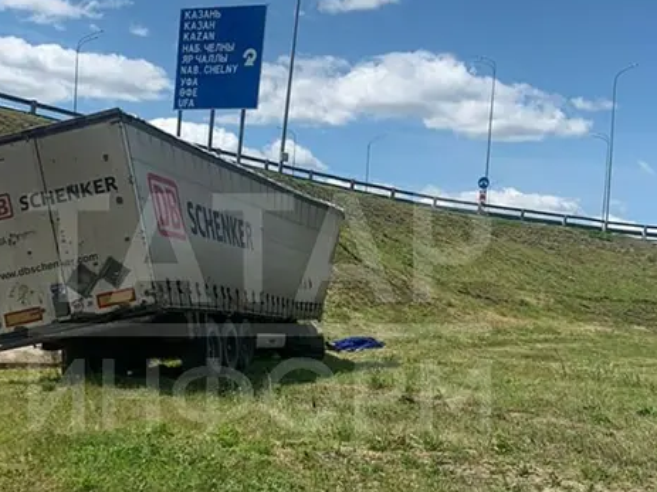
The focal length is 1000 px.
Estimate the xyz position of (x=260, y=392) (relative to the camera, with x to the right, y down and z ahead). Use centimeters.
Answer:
(-100, 213, 1464)

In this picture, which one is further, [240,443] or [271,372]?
[271,372]

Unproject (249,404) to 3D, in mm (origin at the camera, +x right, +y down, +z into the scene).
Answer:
(-1017, 2027, 12798)

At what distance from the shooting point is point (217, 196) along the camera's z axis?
1669 centimetres

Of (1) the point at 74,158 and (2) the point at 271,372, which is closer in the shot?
(1) the point at 74,158

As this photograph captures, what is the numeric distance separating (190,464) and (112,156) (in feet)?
20.1

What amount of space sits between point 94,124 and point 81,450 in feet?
19.1

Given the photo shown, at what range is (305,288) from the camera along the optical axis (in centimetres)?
2252

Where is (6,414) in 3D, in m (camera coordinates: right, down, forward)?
(-3.60, 1.89, 11.03)

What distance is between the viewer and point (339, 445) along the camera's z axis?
9.77 m

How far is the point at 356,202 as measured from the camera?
49.9m

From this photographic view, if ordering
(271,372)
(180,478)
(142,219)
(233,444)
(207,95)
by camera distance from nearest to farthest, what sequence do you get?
(180,478)
(233,444)
(142,219)
(271,372)
(207,95)

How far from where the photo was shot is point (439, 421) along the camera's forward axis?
459 inches

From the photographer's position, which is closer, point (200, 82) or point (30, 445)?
point (30, 445)

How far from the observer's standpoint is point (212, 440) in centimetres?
957

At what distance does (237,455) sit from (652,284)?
4863 centimetres

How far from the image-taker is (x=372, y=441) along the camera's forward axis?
1003cm

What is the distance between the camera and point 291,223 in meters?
20.8

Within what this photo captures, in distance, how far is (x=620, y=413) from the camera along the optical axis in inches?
516

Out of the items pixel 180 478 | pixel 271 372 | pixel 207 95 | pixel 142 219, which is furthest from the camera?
pixel 207 95

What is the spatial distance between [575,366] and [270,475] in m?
14.7

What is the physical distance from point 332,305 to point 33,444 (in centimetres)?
2407

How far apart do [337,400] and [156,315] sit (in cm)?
281
